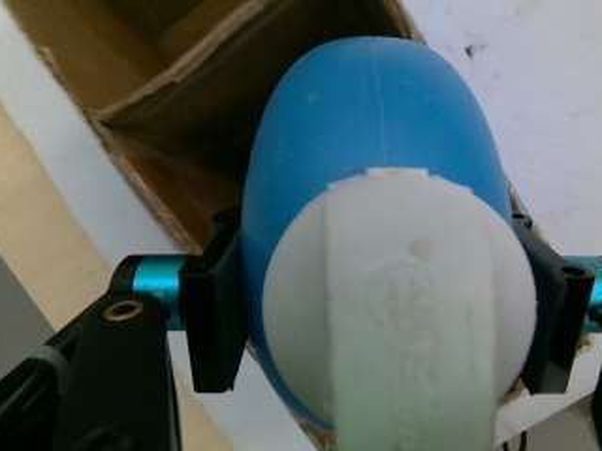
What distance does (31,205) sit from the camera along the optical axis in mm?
343

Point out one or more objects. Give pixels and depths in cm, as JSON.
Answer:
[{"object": "white cap", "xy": [403, 290], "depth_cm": 5.0}]

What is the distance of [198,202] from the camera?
0.575ft

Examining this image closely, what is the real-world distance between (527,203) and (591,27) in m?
0.128

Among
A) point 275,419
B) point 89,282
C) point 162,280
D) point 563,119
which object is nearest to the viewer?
point 162,280

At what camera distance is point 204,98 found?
180 millimetres

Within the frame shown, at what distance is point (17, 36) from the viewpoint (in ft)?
1.042

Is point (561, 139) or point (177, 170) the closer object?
point (177, 170)

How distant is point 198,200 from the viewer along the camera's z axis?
178mm

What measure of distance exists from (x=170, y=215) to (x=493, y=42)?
0.254 meters

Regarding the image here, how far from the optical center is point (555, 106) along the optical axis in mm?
272

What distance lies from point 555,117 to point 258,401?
296 millimetres

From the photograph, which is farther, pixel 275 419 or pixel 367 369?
pixel 275 419

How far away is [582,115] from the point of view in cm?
27.1

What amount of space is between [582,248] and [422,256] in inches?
11.62

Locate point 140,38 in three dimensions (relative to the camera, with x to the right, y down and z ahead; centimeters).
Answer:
(-10.4, -12.2, 27.4)

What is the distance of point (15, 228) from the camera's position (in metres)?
0.348

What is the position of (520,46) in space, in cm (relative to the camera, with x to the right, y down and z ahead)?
(15.2, -12.5, 27.2)
